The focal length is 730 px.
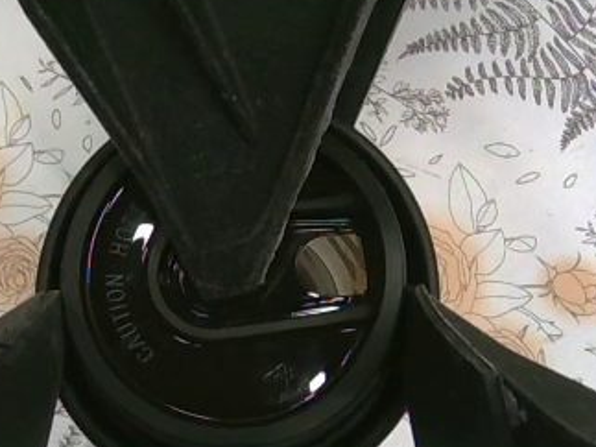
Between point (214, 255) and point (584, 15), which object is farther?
point (584, 15)

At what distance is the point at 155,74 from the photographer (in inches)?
4.98

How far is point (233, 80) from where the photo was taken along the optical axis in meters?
0.124

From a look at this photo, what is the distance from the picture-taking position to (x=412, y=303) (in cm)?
14.4

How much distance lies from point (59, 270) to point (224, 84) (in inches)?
2.31

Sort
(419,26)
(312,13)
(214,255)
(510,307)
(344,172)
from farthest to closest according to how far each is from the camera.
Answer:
(419,26) > (510,307) > (344,172) > (214,255) > (312,13)

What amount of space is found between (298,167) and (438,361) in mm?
41

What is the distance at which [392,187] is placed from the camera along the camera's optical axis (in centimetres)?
16.2

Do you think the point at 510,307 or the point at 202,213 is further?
the point at 510,307

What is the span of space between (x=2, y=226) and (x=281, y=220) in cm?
15.6

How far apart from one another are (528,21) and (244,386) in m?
0.199

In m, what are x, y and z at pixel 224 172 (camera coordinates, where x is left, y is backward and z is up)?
(0.014, -0.132, 0.009)

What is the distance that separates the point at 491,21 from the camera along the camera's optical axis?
28.0 cm

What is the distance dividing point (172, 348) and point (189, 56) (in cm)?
6.0

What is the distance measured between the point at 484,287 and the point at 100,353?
155 millimetres

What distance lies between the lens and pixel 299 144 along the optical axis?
127mm

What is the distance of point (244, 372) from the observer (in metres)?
0.147

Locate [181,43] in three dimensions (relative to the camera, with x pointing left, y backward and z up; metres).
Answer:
(0.020, -0.123, 0.031)

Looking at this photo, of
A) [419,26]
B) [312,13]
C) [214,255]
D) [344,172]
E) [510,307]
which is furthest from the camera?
[419,26]

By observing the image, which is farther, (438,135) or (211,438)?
(438,135)

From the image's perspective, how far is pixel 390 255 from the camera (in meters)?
0.153

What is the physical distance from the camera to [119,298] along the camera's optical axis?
0.494 ft

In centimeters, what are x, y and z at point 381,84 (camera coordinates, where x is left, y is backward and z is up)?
(-3.0, -27.2, 5.2)
